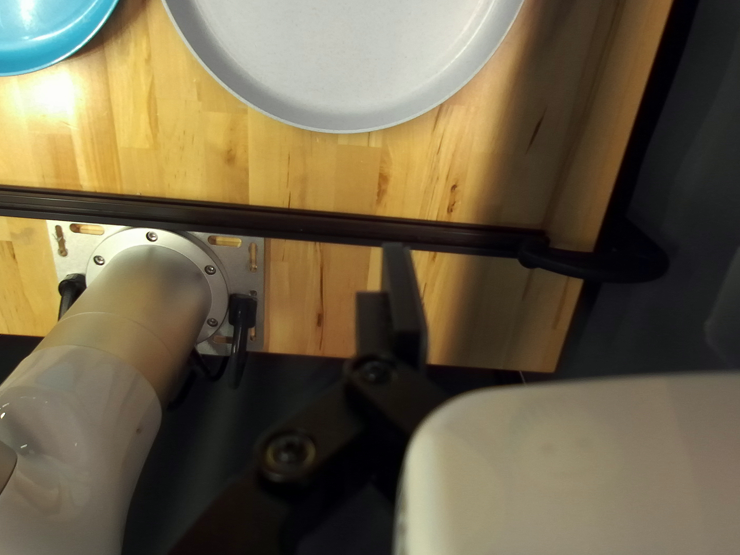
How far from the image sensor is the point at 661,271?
455 mm

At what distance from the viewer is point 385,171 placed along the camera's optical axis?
441mm

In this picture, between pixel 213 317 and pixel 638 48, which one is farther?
pixel 213 317

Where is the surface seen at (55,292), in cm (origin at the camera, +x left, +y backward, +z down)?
(29.3, -49.3, 1.4)

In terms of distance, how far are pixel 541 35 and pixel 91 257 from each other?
40.5 cm

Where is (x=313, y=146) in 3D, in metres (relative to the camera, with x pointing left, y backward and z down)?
(0.045, -0.430, -0.104)

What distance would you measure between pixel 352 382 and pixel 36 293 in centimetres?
49.8

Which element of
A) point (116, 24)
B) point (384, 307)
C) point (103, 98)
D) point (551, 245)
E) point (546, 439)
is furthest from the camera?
point (551, 245)

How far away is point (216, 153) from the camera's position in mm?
431

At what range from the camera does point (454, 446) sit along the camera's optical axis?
2.85 inches

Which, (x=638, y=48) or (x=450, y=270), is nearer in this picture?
(x=638, y=48)

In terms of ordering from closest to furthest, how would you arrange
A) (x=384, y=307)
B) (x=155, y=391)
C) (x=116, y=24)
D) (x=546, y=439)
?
(x=546, y=439) → (x=384, y=307) → (x=155, y=391) → (x=116, y=24)

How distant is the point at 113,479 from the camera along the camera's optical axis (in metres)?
0.284

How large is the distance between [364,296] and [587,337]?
48.7cm

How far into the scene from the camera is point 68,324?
35.2 cm

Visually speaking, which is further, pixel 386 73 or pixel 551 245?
pixel 551 245

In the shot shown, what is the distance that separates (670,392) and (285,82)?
1.240ft

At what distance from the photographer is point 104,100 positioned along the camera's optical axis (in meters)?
0.409

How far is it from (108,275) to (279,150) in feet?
0.536

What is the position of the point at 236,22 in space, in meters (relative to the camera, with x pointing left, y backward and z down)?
(0.095, -0.383, -0.181)

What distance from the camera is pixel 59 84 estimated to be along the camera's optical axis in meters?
0.402

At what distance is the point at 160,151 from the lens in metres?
0.430

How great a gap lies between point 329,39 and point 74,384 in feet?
0.937
